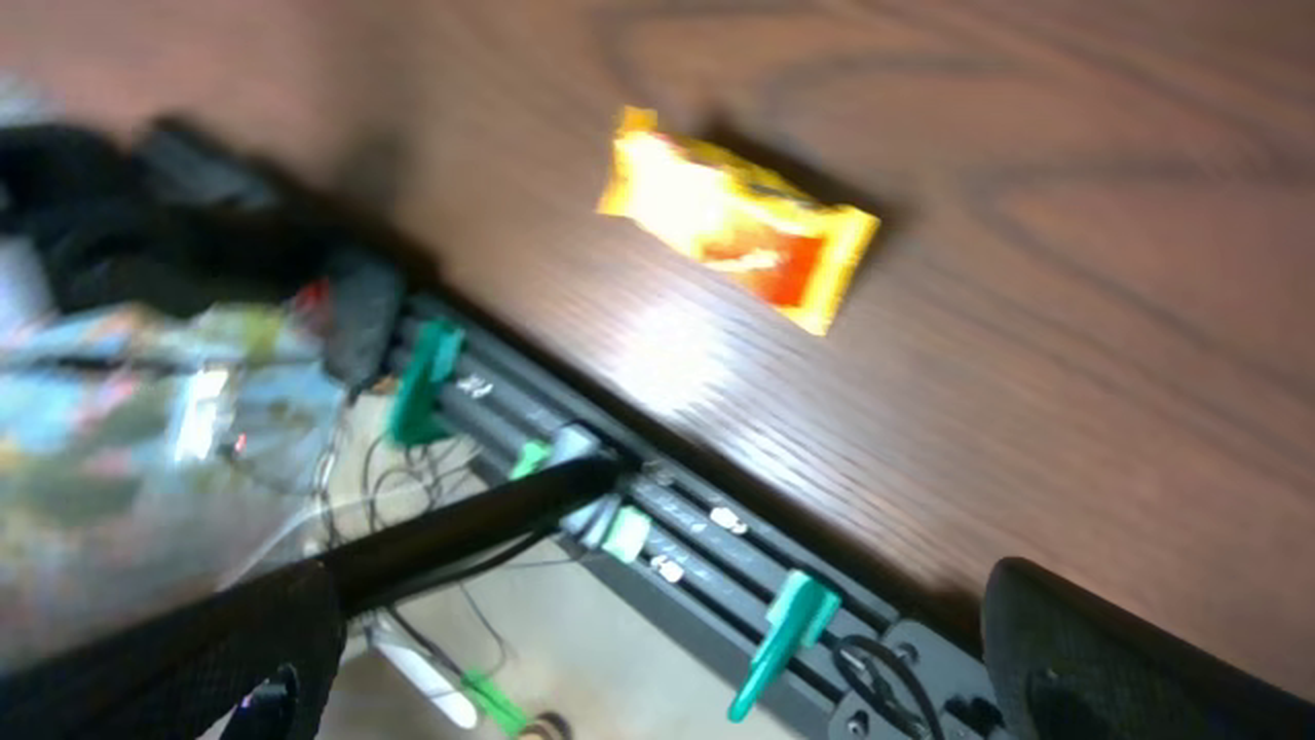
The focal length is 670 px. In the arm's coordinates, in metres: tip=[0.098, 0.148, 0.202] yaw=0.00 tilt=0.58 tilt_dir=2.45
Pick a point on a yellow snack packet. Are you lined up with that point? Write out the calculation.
Yellow snack packet: at (714, 204)
Going straight down, the gripper lands at: (879, 417)
Offset right in the picture ≈ -0.061 m
Offset up in the picture ≈ 0.088 m
Picture right, in the arm's axes = (cos(yaw), sin(yaw)) = (cos(0.00), sin(0.00)) = (1.000, 0.000)
Picture up, in the arm's axes = (-sin(yaw), cos(yaw)) = (0.000, 1.000)
Move = offset right × picture right + offset up × picture up = -0.061 × (1.000, 0.000) + 0.088 × (0.000, 1.000) = (-0.061, 0.088) m
Target = tip + move = (0.098, 0.148) + (-0.061, 0.088) = (0.037, 0.236) m
Distance to move = √((-0.061)² + 0.088²) = 0.107 m
Lined up (within 0.02 m)? 0.107 ≥ 0.02, so no
